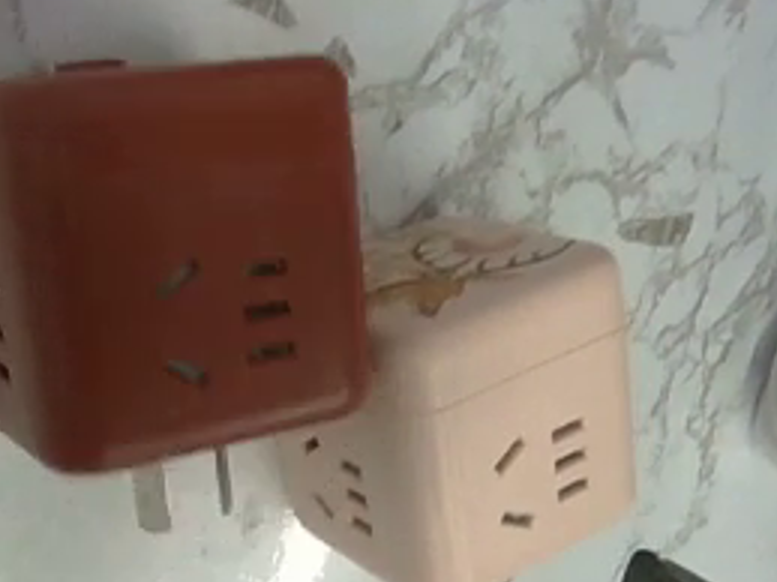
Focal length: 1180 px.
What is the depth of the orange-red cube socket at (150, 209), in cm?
16.9
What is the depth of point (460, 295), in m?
0.21
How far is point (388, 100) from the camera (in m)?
0.25
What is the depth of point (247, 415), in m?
0.18
